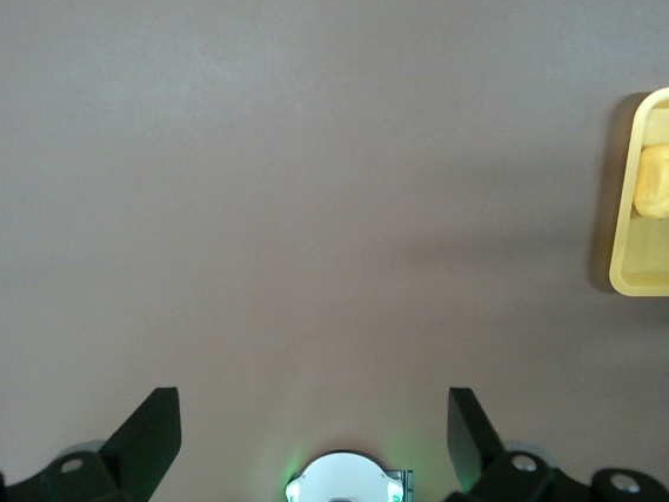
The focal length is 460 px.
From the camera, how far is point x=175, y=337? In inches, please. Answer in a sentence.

Point x=175, y=337 lies at roughly 25.9in from the camera.

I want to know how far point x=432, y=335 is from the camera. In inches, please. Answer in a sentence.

Relative to the camera, point x=432, y=335 sits at a depth of 25.1in.

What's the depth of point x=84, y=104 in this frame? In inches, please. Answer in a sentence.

Point x=84, y=104 sits 22.4in from the camera.

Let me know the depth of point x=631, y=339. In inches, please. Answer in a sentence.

Judging by eye, point x=631, y=339 is 24.6in from the camera.

